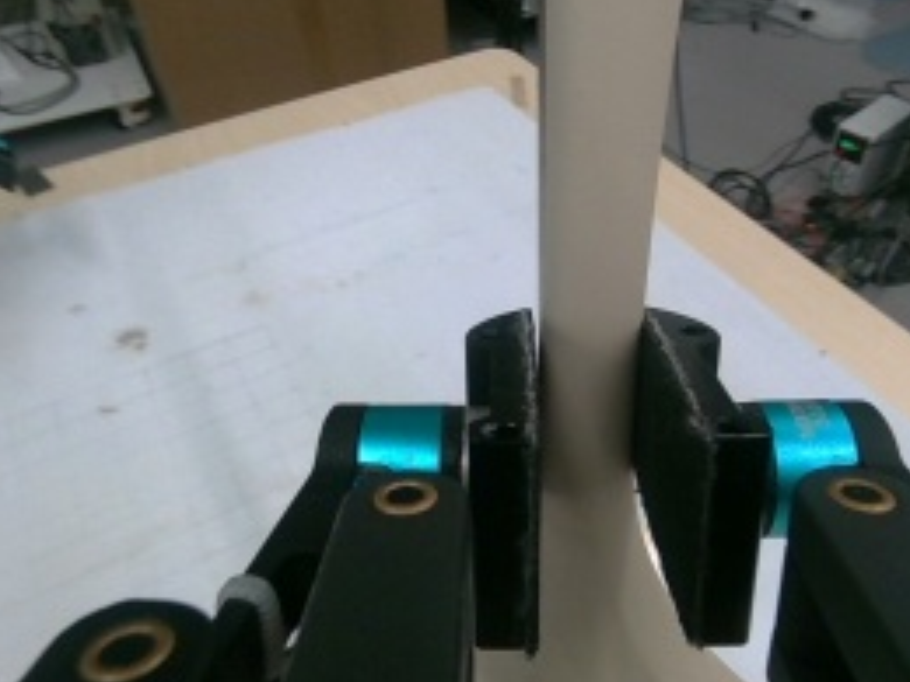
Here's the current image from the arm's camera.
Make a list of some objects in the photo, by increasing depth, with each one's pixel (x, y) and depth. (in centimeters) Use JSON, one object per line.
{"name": "black cable", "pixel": [736, 187], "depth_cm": 169.3}
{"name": "black cable", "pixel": [824, 120], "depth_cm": 188.3}

